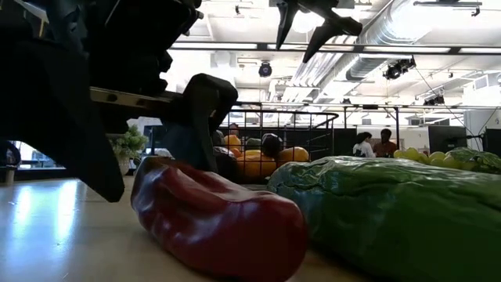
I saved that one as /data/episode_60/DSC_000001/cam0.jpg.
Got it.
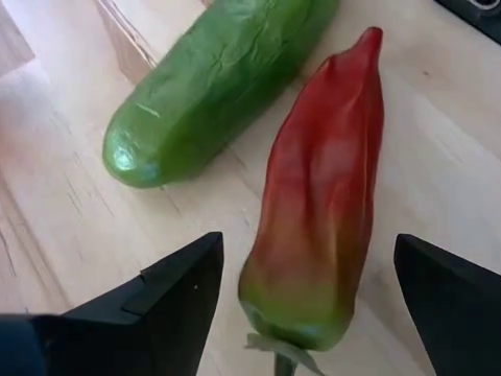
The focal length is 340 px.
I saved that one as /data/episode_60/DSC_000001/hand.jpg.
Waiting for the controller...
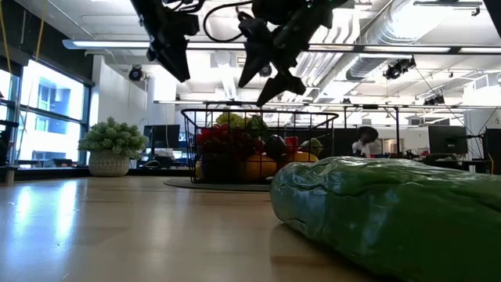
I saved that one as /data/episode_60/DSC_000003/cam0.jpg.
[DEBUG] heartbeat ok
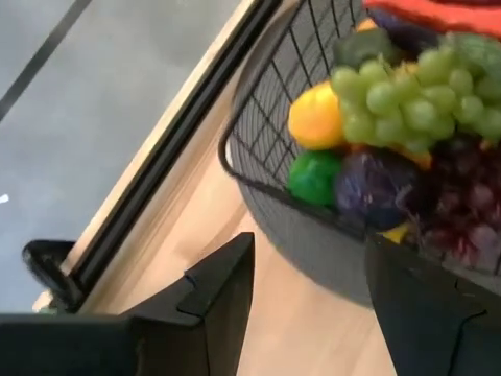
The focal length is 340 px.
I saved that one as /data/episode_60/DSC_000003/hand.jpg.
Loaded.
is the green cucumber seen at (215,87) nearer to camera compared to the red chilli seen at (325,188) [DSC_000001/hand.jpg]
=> No
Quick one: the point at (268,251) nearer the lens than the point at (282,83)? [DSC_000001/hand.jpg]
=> Yes
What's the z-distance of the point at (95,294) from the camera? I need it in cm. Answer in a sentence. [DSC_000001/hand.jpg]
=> By my estimate, the point at (95,294) is 13.2cm from the camera.
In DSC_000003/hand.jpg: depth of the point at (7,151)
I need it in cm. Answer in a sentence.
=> The camera is separated from the point at (7,151) by 150.1cm.
